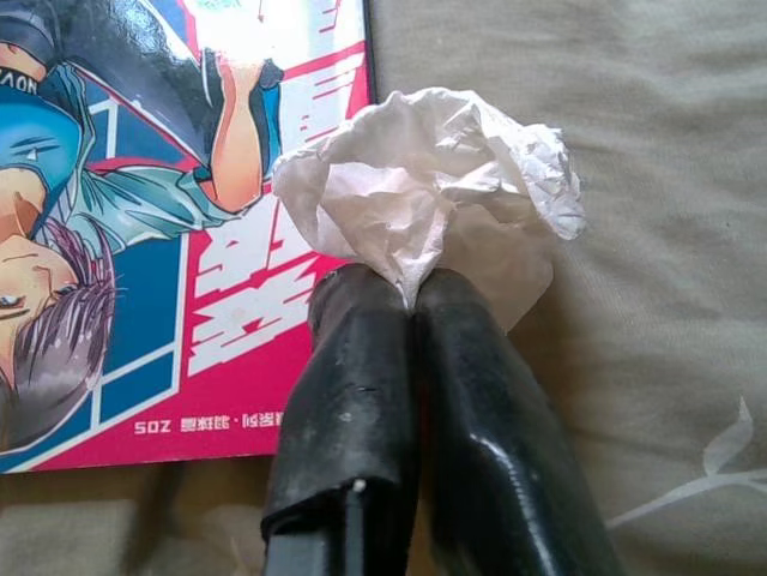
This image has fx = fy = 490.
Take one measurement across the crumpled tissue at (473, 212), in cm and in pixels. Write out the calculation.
True size ~ 6.0 cm
Endpoints: (335, 133), (549, 256)
Size in pixels = sqrt((549 - 335)**2 + (256 - 133)**2) = 247 px
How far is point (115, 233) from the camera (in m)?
0.126
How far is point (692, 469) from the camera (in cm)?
12.9
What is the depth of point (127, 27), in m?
0.142
